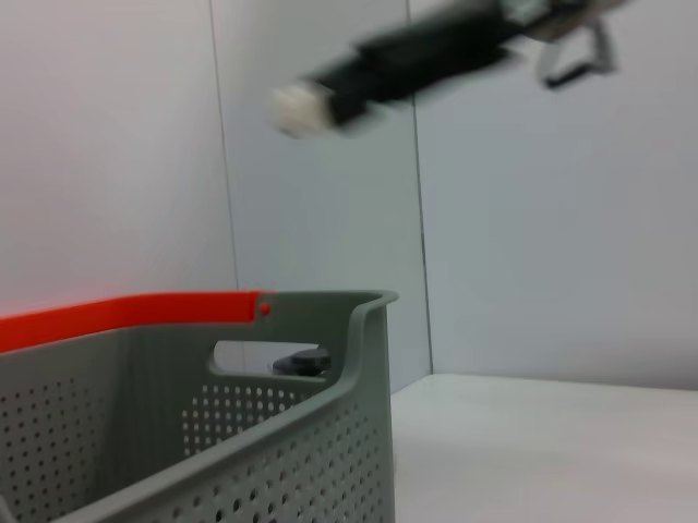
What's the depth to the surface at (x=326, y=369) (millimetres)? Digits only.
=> 564
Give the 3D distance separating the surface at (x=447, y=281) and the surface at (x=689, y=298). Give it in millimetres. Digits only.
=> 298
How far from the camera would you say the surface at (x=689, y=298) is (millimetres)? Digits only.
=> 786
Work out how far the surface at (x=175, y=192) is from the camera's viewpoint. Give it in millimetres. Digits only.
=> 578
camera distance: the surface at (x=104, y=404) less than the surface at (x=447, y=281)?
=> yep
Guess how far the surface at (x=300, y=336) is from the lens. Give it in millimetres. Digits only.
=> 468
